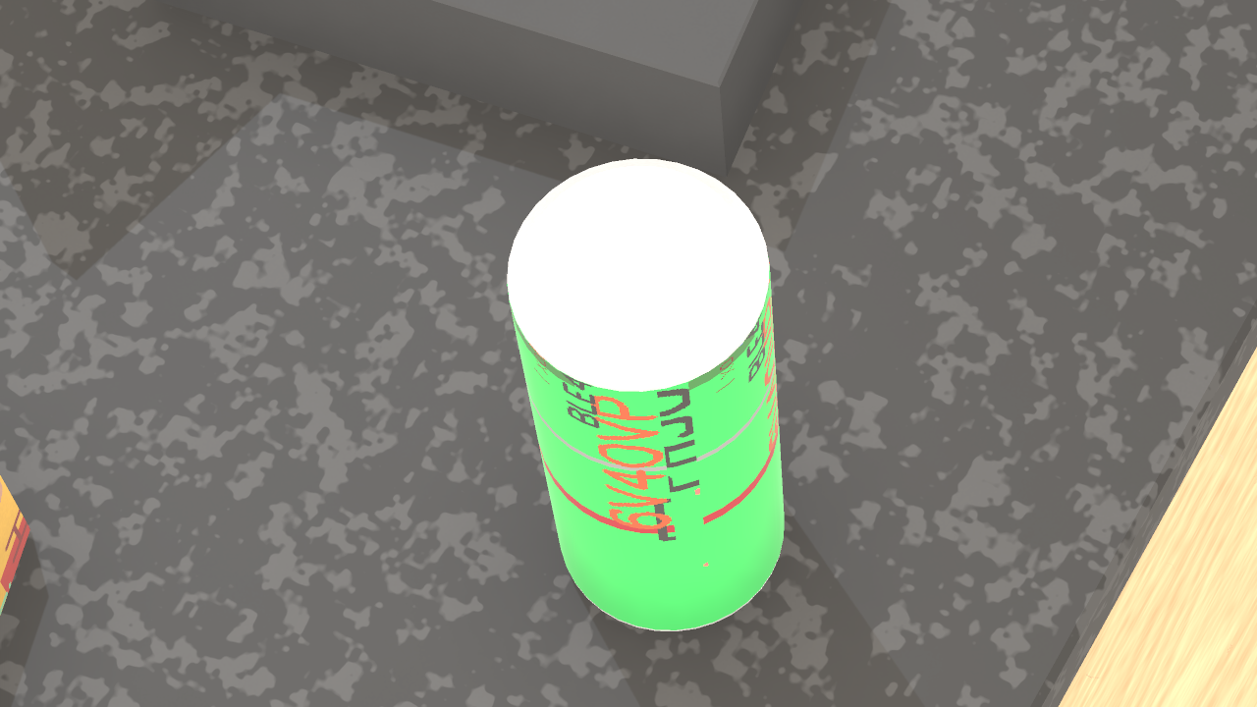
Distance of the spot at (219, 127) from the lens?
Close to 83.7 cm.
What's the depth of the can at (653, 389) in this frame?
It's 65.0 cm away.
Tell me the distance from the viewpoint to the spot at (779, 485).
I'd estimate 74.1 cm.
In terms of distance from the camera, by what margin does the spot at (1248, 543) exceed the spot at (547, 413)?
The spot at (1248, 543) is 86.9 cm farther back.
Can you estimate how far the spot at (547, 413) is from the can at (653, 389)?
Close to 3.9 cm.
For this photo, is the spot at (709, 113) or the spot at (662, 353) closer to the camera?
Looks like the spot at (662, 353).
